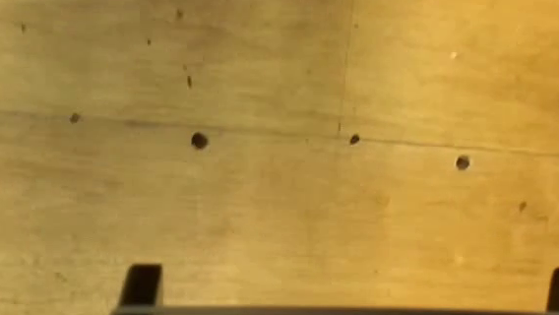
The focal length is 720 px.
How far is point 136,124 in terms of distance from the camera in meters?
0.390

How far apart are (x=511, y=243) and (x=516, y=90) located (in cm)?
9.3

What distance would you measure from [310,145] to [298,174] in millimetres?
18

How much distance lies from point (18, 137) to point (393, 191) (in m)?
0.215

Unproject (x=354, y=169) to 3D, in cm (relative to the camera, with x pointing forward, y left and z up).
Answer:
(42.3, -4.3, -0.7)

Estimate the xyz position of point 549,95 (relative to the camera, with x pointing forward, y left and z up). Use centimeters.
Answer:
(44.9, -16.0, 3.6)

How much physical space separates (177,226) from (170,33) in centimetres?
10.6

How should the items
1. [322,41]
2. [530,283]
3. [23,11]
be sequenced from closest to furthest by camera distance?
[23,11]
[322,41]
[530,283]

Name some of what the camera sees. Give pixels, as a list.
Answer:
- rubber band [337,313]

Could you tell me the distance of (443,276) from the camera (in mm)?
444

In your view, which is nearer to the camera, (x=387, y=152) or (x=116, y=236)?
(x=116, y=236)

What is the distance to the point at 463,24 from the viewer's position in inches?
16.94

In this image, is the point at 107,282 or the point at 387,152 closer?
the point at 107,282

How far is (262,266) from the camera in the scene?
0.414 m

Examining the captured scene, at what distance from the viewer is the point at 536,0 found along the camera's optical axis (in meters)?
0.440

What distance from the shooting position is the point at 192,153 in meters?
0.398

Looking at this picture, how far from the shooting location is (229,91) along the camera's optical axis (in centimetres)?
40.1

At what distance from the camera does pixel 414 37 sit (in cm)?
42.4
